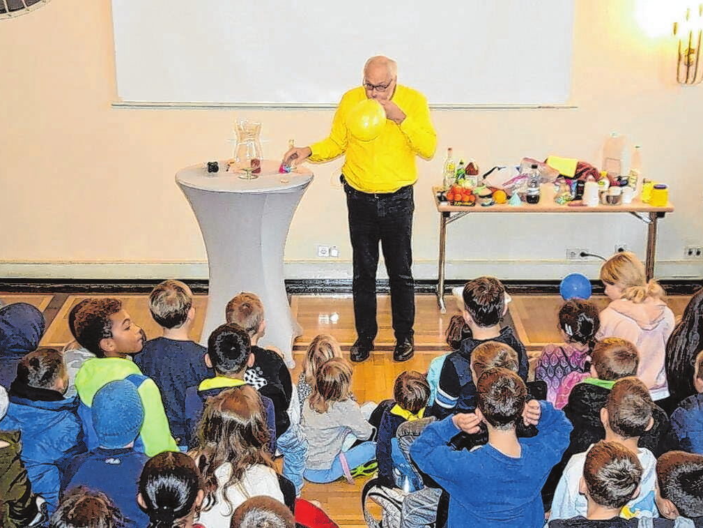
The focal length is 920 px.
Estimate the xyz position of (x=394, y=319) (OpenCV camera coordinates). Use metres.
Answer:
(0.25, 0.32, 5.34)

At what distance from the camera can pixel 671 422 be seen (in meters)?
3.28

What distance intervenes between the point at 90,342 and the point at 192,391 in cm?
46

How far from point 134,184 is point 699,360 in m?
4.13

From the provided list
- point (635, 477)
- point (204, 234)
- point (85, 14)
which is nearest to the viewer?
point (635, 477)

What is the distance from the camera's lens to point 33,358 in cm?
315

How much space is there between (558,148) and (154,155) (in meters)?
2.71

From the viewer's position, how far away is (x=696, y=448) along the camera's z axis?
3.22 metres

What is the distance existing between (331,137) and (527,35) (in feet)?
5.31

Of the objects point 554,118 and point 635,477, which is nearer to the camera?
point 635,477

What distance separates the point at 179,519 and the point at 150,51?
13.5ft

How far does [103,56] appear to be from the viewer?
604cm

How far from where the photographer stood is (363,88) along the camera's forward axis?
505cm

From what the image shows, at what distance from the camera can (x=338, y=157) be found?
619 centimetres

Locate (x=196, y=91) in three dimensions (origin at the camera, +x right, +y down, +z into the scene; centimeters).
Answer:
(-101, -113, 605)

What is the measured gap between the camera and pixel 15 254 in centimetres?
651

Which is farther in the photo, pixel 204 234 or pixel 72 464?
pixel 204 234

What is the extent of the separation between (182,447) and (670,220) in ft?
13.3

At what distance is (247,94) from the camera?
19.9ft

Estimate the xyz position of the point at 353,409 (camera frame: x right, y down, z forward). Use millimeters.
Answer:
(9, 597, 3798)

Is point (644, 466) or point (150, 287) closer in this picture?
point (644, 466)

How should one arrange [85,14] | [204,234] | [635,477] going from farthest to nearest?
[85,14]
[204,234]
[635,477]

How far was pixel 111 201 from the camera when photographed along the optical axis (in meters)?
6.36
